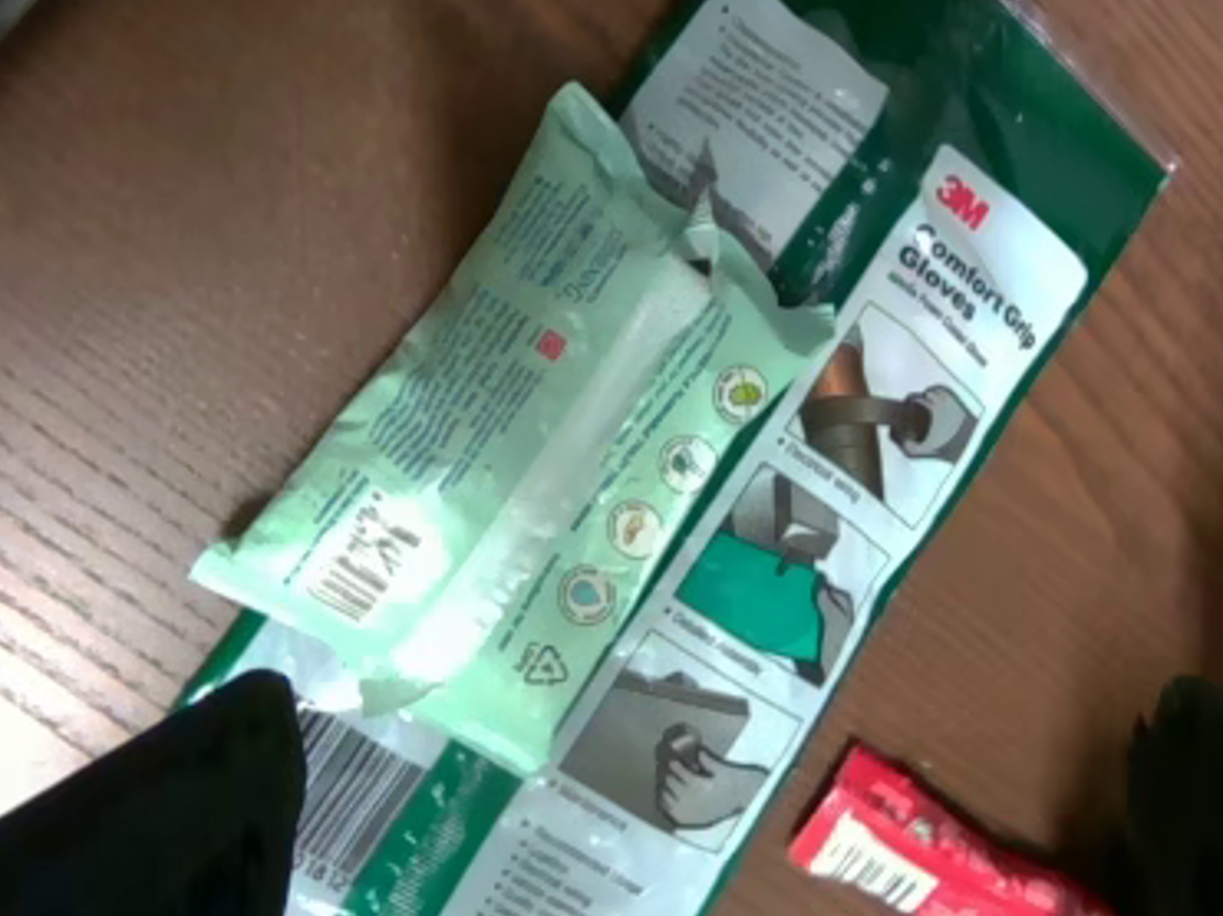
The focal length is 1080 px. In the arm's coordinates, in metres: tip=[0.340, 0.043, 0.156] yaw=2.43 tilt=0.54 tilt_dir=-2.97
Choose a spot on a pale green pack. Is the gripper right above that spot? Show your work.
Pale green pack: at (453, 545)
Spot straight below the gripper: (477, 491)
Offset right in the picture ≈ -0.005 m
Offset up in the picture ≈ -0.011 m
Picture right, in the arm's axes = (cos(yaw), sin(yaw)) = (cos(2.43), sin(2.43)) = (-0.757, 0.653)
Picture up, in the arm's axes = (-sin(yaw), cos(yaw)) = (-0.653, -0.757)
Move = offset right × picture right + offset up × picture up = -0.005 × (-0.757, 0.653) + (-0.011) × (-0.653, -0.757) = (0.011, 0.005) m
Goal = tip + move = (0.340, 0.043) + (0.011, 0.005) = (0.351, 0.048) m
Length of the move = √(0.011² + 0.005²) = 0.012 m
Lined up (within 0.02 m)? 0.012 < 0.02, so yes
